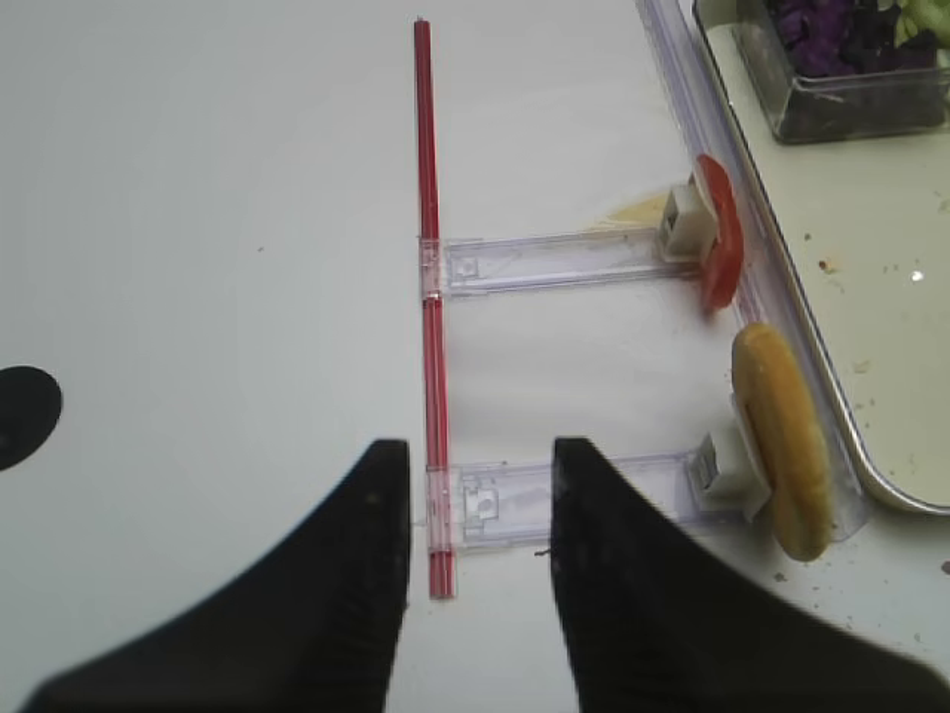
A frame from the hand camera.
Operator: How far is it from the fingertips to the red strip located at [431, 303]?
Robot: 27.7 cm.
